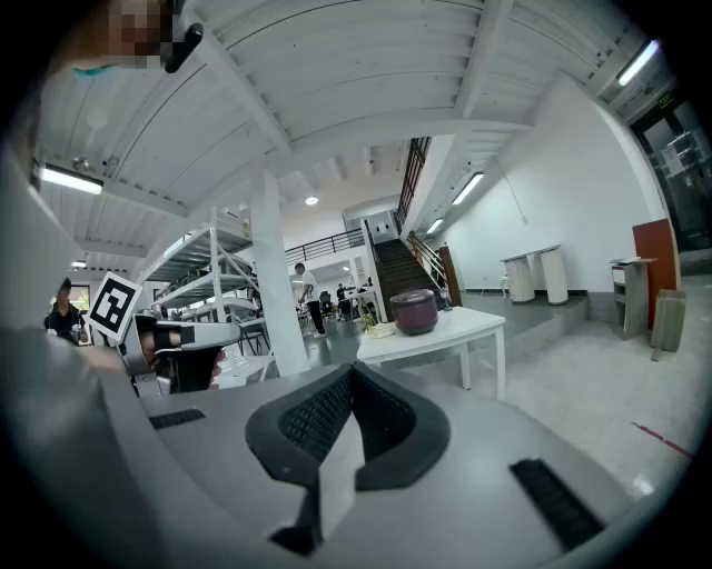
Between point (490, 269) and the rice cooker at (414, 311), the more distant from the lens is point (490, 269).
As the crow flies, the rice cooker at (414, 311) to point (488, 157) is 348 centimeters.
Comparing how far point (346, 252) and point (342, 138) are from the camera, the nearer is point (342, 138).
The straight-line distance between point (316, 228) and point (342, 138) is 693 centimeters.
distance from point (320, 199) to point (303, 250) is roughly 275 centimeters
